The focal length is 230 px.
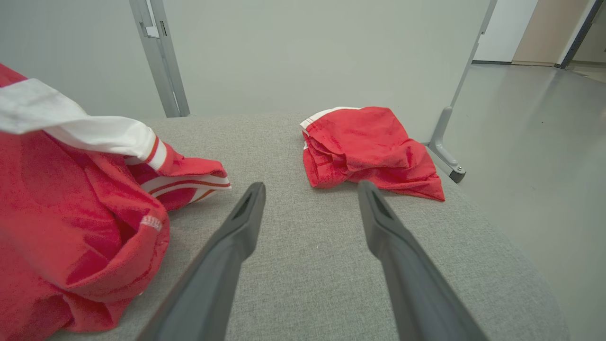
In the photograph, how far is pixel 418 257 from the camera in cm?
6.9

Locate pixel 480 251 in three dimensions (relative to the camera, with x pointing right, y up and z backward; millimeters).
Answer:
(188, -85, -237)

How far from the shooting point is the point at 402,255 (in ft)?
0.235

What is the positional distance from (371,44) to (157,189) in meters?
0.710

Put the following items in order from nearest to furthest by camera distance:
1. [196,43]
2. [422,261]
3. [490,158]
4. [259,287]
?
1. [422,261]
2. [259,287]
3. [196,43]
4. [490,158]

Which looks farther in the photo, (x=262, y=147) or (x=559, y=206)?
(x=559, y=206)

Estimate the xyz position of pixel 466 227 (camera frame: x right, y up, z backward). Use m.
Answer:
(0.189, -0.066, -0.262)

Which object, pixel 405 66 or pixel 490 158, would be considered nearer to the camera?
pixel 405 66

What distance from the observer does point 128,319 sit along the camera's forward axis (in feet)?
0.554

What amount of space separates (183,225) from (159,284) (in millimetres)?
58

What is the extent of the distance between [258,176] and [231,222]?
8.43 inches

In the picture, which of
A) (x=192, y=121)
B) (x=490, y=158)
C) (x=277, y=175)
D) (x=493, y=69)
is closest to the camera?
(x=277, y=175)

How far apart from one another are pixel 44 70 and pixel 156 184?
710 millimetres

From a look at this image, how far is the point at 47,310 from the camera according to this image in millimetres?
145

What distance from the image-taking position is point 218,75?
0.678 m

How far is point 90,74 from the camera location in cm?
59.8

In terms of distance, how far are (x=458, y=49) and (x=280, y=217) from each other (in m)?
0.868

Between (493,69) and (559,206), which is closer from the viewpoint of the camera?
(559,206)

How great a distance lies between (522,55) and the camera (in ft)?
9.507

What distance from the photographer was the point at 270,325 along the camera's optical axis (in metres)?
0.174

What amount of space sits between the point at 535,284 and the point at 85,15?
93.6 cm

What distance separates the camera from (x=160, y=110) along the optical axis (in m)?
0.698

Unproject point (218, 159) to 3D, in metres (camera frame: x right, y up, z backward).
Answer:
(-0.114, 0.015, -0.320)
